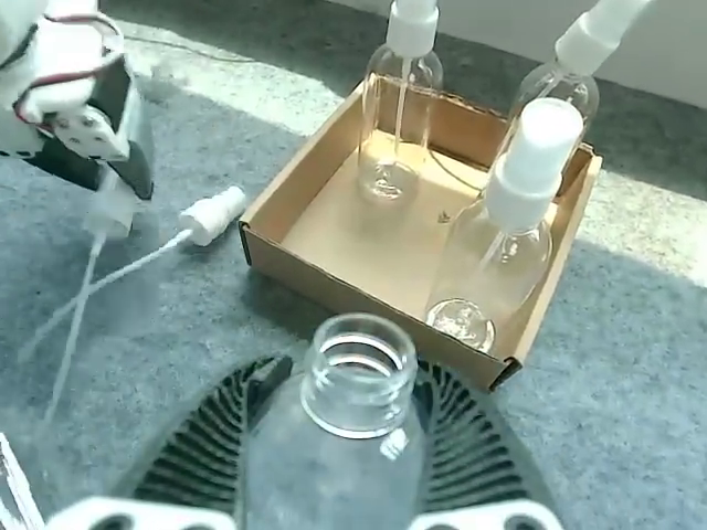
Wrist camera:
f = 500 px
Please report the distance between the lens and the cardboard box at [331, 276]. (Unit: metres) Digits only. 0.240
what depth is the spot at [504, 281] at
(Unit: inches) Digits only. 7.8
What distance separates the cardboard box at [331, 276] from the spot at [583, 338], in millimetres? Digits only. 143
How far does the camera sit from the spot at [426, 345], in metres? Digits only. 0.242
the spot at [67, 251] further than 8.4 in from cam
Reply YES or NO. YES
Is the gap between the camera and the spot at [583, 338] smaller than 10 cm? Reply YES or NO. NO
